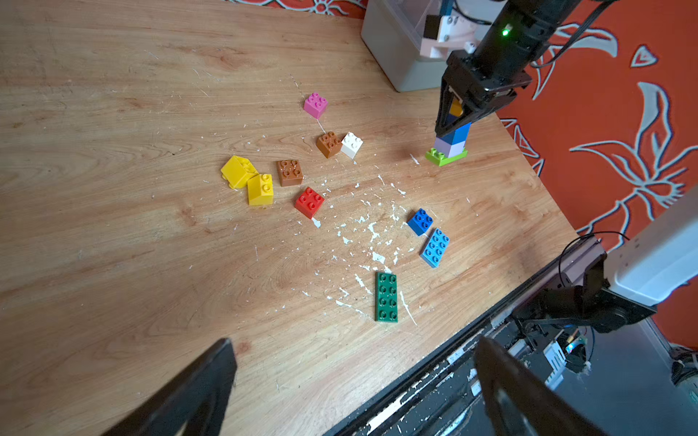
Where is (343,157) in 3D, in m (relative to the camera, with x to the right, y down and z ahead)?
(-0.016, -0.090, 0.439)

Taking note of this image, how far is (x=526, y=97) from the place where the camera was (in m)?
0.680

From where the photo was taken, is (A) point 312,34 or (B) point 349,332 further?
(A) point 312,34

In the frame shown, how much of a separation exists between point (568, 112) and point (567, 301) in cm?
45.9

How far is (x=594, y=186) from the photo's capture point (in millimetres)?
599

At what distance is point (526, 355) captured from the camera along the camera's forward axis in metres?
0.409

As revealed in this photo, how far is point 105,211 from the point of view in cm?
28.6

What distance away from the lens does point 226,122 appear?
38.6 centimetres

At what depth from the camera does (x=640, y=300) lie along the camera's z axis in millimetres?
333

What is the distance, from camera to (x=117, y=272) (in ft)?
0.880

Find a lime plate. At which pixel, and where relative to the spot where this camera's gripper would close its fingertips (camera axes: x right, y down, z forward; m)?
(438,156), offset (0.151, -0.140, 0.334)

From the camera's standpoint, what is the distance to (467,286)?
0.424 meters

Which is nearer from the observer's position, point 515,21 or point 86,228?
point 515,21

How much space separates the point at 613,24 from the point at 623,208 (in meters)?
0.378

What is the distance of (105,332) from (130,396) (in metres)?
0.065

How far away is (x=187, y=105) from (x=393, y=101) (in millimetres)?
400

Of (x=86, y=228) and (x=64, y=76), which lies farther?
(x=64, y=76)

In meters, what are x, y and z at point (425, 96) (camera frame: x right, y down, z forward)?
(0.181, -0.267, 0.607)
